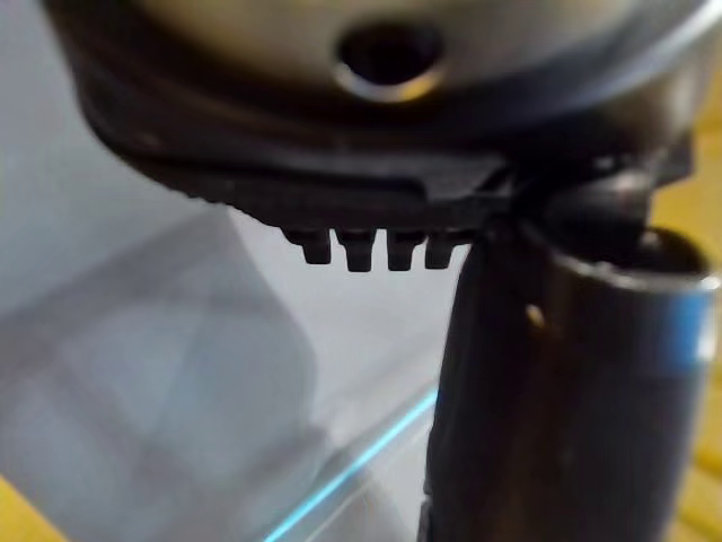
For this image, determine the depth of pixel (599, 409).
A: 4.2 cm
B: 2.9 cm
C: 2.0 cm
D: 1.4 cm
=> A
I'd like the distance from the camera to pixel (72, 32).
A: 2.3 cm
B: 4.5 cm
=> B
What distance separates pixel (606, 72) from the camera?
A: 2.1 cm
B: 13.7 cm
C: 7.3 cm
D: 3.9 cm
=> D
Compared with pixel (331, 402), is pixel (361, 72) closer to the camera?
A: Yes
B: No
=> A
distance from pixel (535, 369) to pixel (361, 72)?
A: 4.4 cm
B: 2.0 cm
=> A
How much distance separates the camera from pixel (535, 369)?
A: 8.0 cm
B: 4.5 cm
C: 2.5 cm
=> B
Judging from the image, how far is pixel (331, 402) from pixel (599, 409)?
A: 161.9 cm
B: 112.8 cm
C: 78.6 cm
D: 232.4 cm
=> C
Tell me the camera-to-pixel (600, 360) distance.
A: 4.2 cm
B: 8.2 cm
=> A
